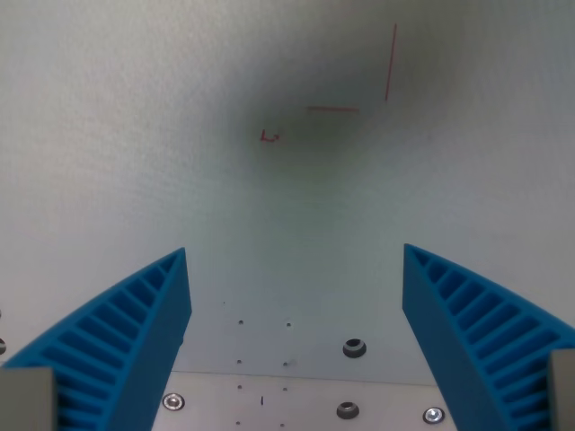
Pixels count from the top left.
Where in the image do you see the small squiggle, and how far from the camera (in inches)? x=269, y=136, 11 inches
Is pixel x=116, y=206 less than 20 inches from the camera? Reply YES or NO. YES
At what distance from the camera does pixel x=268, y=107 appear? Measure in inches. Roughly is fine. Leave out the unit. 11
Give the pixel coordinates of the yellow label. Can't see any yellow label
